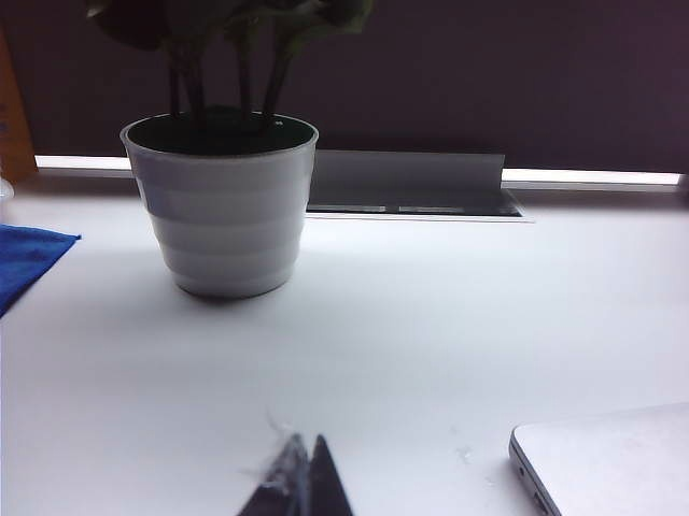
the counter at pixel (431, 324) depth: 414 millimetres
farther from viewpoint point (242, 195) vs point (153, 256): point (153, 256)
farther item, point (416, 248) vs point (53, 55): point (53, 55)
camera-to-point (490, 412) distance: 327 millimetres
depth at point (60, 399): 326 millimetres
